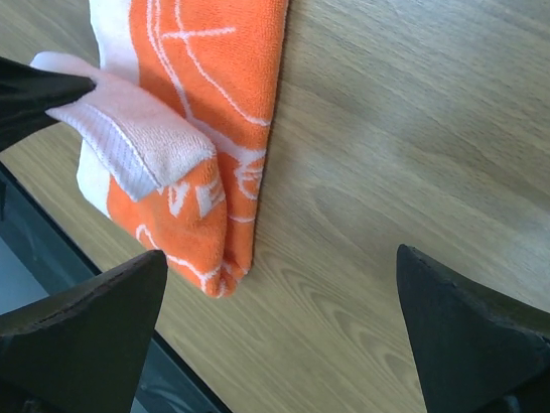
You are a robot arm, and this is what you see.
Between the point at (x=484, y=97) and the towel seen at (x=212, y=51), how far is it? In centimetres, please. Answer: ~15.7 centimetres
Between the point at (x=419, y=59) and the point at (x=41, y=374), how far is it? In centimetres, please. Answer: ~18.7 centimetres
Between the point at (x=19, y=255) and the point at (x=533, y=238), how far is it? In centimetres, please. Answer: ~65.3 centimetres
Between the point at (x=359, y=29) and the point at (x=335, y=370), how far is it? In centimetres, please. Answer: ~22.4 centimetres
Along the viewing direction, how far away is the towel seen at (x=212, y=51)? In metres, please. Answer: The depth is 0.245 metres.
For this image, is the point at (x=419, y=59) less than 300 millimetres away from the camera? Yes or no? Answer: Yes
